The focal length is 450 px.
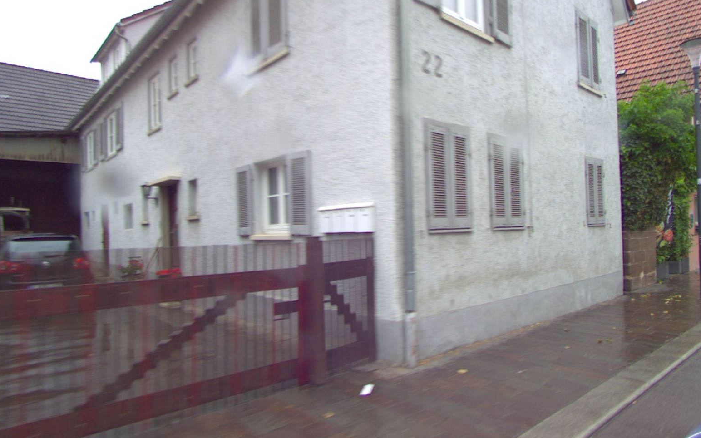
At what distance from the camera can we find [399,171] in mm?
4806

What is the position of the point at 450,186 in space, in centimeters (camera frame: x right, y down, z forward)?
(118, -38, 540)

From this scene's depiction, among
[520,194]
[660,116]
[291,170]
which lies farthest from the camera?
[660,116]

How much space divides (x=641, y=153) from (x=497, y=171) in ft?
19.1

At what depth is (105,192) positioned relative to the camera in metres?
14.4

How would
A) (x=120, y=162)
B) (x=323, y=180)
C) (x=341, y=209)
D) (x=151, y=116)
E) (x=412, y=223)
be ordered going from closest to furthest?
(x=412, y=223), (x=341, y=209), (x=323, y=180), (x=151, y=116), (x=120, y=162)

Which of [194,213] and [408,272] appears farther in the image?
[194,213]

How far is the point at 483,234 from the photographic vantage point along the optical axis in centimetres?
586

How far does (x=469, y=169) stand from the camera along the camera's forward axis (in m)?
5.70

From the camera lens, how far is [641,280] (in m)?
10.5

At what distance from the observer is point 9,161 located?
743 inches

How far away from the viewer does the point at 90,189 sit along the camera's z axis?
16.0 m

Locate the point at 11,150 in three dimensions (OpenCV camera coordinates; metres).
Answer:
(-12.38, -2.42, 15.99)

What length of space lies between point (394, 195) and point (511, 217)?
93.1 inches

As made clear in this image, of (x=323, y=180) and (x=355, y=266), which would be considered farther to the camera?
(x=323, y=180)

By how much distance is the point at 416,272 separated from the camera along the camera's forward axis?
4.90m

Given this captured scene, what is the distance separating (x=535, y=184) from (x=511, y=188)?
29.4 inches

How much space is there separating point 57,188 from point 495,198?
802 inches

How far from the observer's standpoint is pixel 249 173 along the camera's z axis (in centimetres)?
705

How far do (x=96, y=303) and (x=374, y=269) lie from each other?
701cm

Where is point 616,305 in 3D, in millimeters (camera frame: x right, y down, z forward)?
(4715, 1480, 8184)

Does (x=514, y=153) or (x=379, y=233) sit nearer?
(x=379, y=233)

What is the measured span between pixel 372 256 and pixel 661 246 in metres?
11.2
